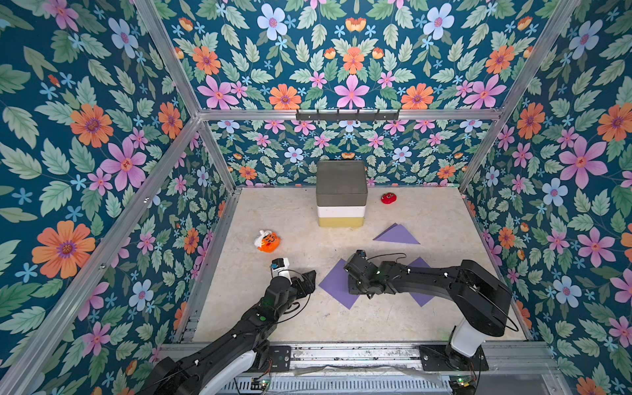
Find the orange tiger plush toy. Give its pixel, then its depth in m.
(267, 241), 0.964 m
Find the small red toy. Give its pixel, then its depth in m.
(388, 198), 1.139 m
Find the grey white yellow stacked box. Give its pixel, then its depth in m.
(342, 185), 1.189 m
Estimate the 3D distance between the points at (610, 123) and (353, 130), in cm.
75.3
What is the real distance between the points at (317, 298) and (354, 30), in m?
0.90
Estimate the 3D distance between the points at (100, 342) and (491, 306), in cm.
88.9
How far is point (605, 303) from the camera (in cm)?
61.7
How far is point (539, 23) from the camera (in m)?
0.74
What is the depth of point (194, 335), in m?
0.81
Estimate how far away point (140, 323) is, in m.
0.71
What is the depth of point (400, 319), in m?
0.83
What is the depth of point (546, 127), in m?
0.78
